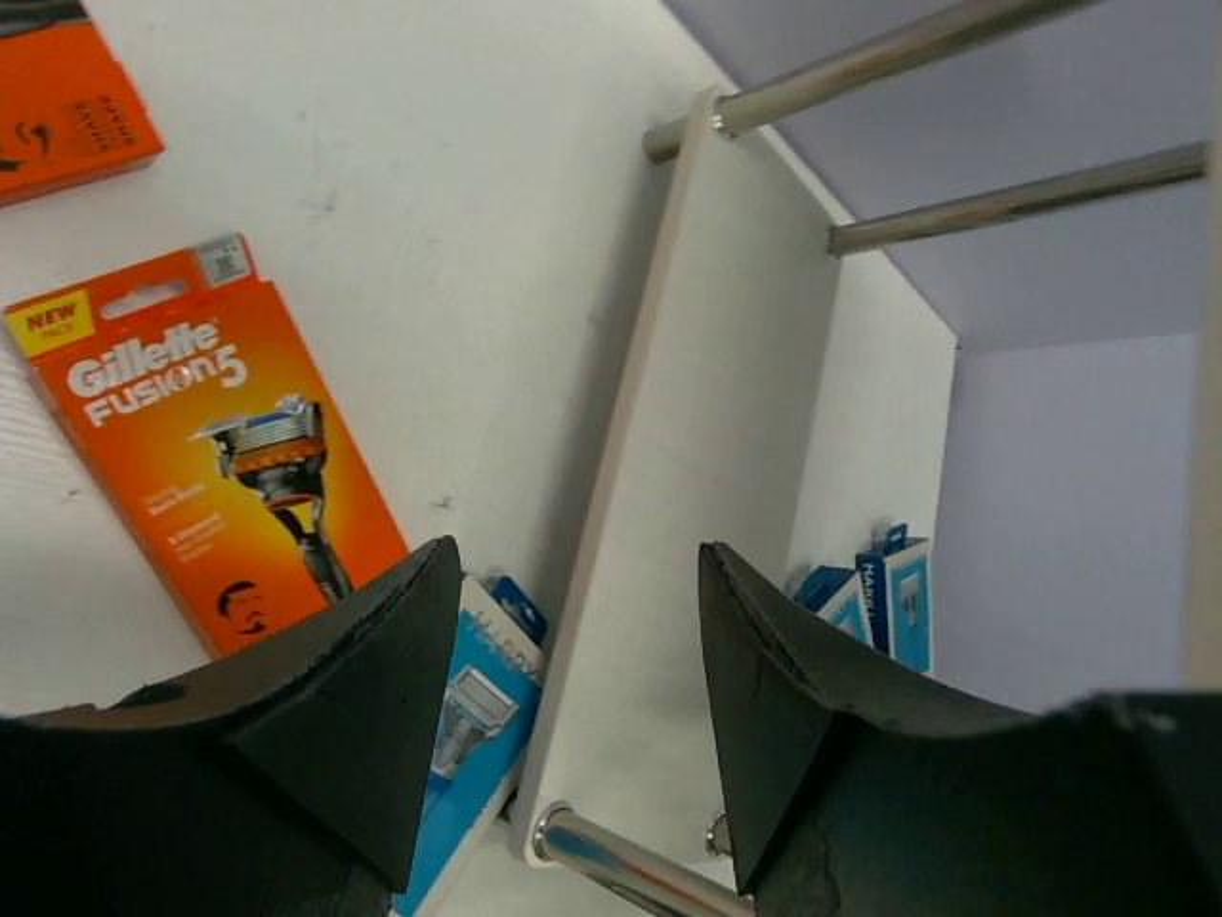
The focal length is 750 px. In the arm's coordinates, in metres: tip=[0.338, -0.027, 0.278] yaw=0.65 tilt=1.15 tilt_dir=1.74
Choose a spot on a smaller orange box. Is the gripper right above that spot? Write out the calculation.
Smaller orange box: at (73, 123)
Spot straight below the gripper: (198, 529)
Error right in the picture ≈ -0.053 m
Error up in the picture ≈ 0.156 m
Picture right, in the arm's axes = (cos(yaw), sin(yaw)) = (cos(0.65), sin(0.65)) = (0.796, 0.605)
Picture up, in the arm's axes = (-sin(yaw), cos(yaw)) = (-0.605, 0.796)
Move = error right · picture right + error up · picture up = -0.053 · (0.796, 0.605) + 0.156 · (-0.605, 0.796) = (-0.137, 0.092) m
Target = tip + move = (0.338, -0.027) + (-0.137, 0.092) = (0.201, 0.065) m
Distance to move = √((-0.137)² + 0.092²) = 0.165 m
Lined up (within 0.02 m)? 0.165 ≥ 0.02, so no
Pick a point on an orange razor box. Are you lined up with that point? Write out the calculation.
Orange razor box: at (172, 363)
Spot straight below the gripper: (198, 529)
Error right in the picture ≈ -0.013 m
Error up in the picture ≈ 0.069 m
Picture right, in the arm's axes = (cos(yaw), sin(yaw)) = (cos(0.65), sin(0.65)) = (0.796, 0.605)
Picture up, in the arm's axes = (-sin(yaw), cos(yaw)) = (-0.605, 0.796)
Move = error right · picture right + error up · picture up = -0.013 · (0.796, 0.605) + 0.069 · (-0.605, 0.796) = (-0.052, 0.047) m
Target = tip + move = (0.338, -0.027) + (-0.052, 0.047) = (0.286, 0.020) m
Distance to move = √((-0.052)² + 0.047²) = 0.070 m
Lined up (within 0.02 m)? 0.070 ≥ 0.02, so no
